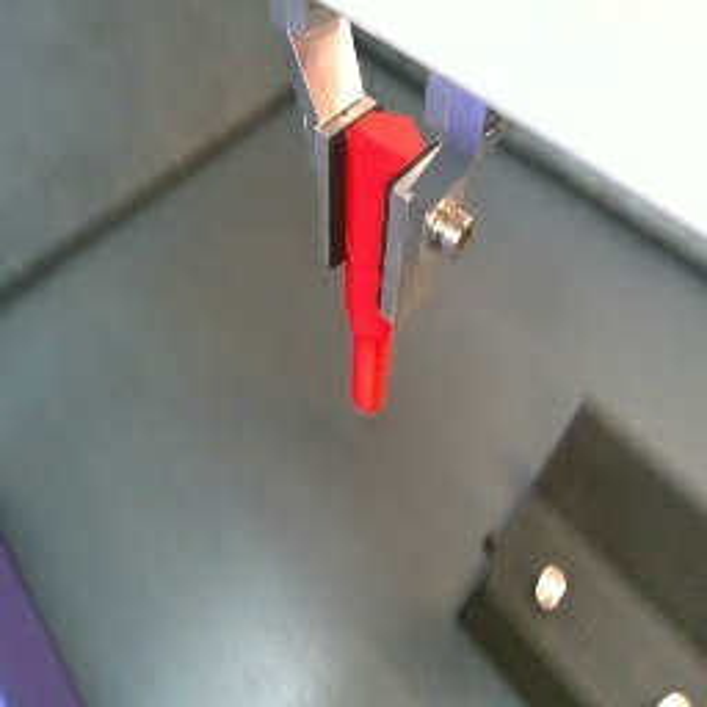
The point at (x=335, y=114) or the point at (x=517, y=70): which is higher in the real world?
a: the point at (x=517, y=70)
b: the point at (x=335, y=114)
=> a
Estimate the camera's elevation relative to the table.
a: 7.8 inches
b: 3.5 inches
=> a
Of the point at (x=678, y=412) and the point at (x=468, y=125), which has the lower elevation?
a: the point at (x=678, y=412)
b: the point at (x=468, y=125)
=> a
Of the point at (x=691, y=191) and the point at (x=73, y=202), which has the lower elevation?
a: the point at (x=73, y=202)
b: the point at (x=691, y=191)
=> a
